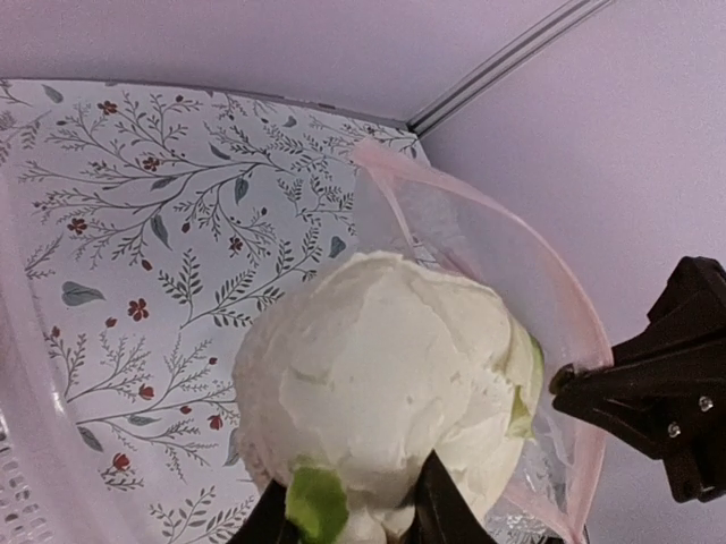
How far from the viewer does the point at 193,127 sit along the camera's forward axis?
1.126 feet

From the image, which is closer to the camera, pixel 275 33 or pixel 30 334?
pixel 30 334

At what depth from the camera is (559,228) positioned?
550 mm

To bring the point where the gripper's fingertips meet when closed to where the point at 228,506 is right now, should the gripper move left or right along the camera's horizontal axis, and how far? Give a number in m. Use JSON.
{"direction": "left", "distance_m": 0.096}

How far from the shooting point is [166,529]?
0.648 feet

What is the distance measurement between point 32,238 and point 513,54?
0.667 metres

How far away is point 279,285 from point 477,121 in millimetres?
471

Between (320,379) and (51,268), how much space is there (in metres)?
0.258

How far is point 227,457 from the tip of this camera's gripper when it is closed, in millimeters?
205

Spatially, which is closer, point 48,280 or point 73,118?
point 48,280

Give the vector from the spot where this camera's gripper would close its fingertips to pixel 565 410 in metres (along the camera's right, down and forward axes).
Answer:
(0.075, 0.001, 0.027)

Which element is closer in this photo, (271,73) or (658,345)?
(658,345)

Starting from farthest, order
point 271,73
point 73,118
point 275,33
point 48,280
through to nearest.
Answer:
point 271,73
point 275,33
point 73,118
point 48,280

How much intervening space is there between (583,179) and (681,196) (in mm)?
157

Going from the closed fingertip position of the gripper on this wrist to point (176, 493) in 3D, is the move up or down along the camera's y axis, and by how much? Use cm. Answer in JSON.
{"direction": "down", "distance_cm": 10.4}

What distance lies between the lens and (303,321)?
0.075 meters

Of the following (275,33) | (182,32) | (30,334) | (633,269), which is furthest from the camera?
(633,269)

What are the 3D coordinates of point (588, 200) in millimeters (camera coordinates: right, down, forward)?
(348, -102, 513)

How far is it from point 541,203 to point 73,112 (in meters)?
0.625

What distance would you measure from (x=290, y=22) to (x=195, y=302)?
306 millimetres

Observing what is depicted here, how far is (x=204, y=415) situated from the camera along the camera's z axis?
254mm

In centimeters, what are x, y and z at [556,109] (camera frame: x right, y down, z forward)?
(31.0, -24.9, 52.2)

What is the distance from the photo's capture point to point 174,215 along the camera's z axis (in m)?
0.298

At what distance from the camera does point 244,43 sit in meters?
0.359

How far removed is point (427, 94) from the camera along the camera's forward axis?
60.7 cm

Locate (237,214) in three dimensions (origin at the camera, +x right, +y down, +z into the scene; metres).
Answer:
(-0.112, -0.048, 0.343)

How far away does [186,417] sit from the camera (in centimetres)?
24.4
